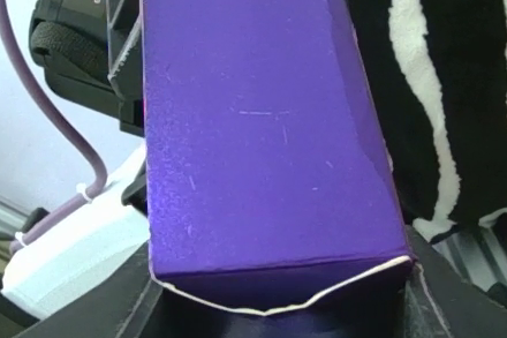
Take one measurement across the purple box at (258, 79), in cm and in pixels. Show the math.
Actual span: about 3.9 cm
Edge pixels: (144, 86), (364, 74)
Span in pixels = sqrt((364 - 144)^2 + (86 - 74)^2) = 220 px
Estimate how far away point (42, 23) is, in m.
0.343
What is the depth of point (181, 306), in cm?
11.7
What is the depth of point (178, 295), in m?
0.115
